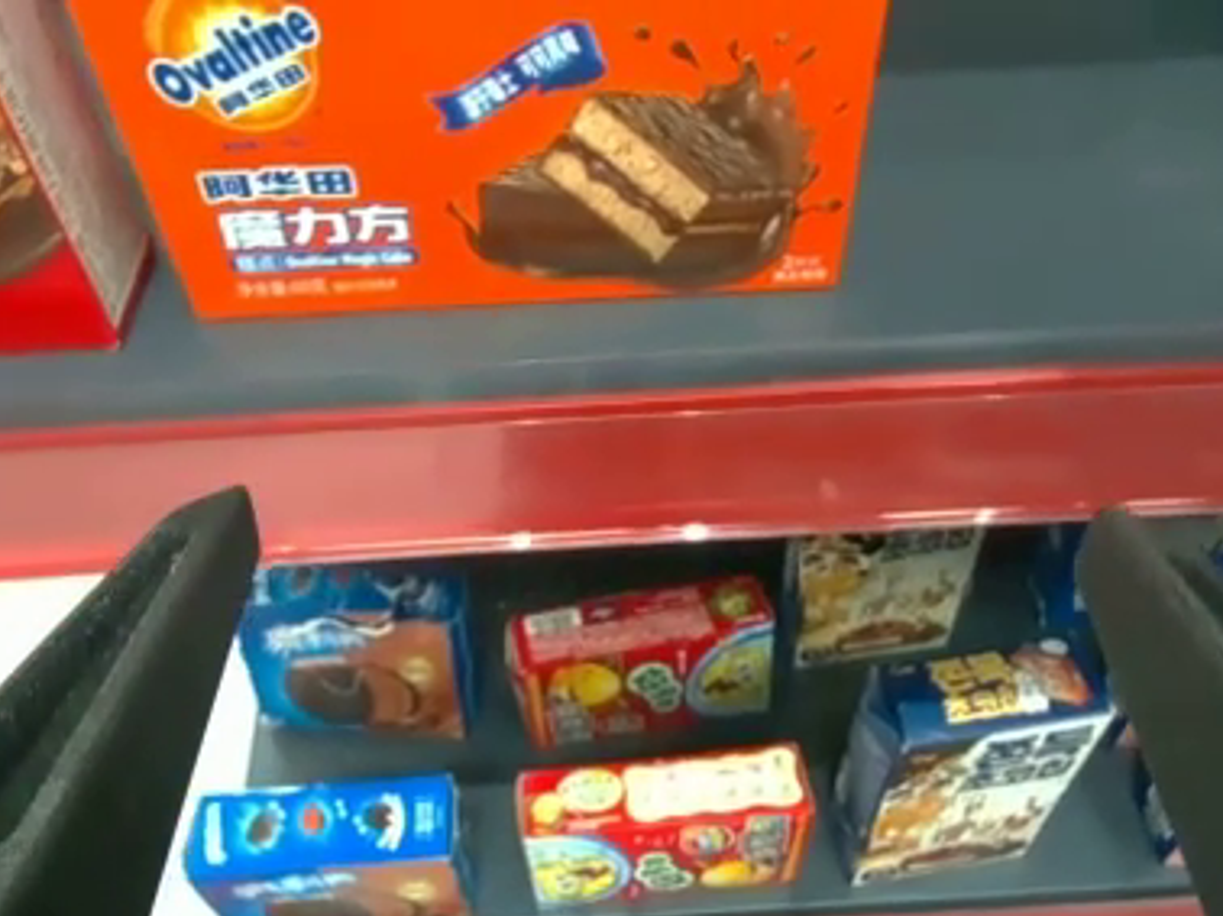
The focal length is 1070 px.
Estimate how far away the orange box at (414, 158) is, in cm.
25.1
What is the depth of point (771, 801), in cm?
55.9
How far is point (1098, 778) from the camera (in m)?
0.63
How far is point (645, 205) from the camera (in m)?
0.26
